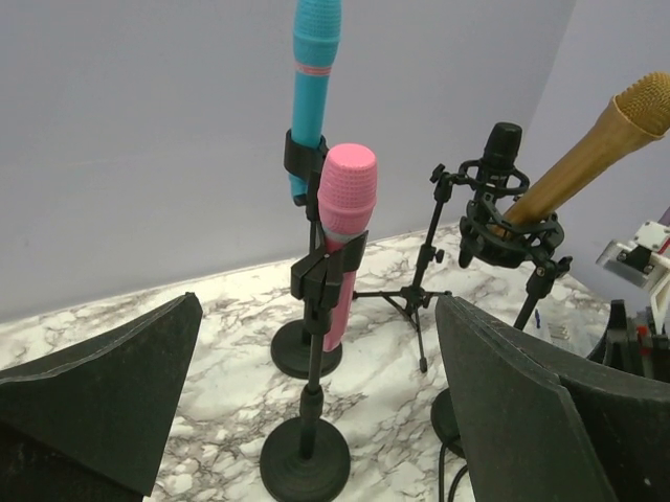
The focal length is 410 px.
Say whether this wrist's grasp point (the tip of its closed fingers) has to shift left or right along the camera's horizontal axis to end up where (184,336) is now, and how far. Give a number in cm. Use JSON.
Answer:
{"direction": "left", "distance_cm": 4.4}

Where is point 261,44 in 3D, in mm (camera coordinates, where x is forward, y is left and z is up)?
(569, 107, 296)

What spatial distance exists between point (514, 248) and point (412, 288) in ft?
0.90

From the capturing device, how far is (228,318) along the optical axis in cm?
67.3

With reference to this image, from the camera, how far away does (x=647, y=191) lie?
74.1 cm

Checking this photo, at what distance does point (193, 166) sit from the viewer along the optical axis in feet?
2.06

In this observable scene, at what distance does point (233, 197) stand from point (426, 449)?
48.3cm

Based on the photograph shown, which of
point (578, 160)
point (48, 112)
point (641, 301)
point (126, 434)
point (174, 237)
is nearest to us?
point (126, 434)

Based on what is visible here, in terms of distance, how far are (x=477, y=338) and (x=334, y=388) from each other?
0.51 metres

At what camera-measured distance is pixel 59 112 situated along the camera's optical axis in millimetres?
507

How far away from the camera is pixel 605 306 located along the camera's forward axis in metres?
0.80

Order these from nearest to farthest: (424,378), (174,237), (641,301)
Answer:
(424,378) < (174,237) < (641,301)

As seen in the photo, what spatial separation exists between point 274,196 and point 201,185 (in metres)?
0.13

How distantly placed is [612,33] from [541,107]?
180 mm

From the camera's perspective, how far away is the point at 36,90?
1.588ft

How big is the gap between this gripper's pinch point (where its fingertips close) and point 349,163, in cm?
16.2

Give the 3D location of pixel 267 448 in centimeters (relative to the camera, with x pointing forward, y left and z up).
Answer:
(49.5, 8.5, -23.3)

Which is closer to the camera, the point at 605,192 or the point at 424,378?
the point at 424,378

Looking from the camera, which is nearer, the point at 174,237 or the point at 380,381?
the point at 380,381

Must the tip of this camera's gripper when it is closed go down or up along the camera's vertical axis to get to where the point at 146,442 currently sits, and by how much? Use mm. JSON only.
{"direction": "down", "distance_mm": 30}

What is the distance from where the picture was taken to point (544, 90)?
87.8cm

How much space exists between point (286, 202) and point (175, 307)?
631mm

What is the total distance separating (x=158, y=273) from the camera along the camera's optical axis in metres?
0.71

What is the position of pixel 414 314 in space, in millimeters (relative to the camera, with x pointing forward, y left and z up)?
(720, -134, -102)

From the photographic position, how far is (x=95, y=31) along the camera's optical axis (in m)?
0.48

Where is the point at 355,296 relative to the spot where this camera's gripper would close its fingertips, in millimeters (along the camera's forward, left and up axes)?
(579, -38, -53)

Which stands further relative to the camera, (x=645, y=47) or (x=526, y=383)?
(x=645, y=47)
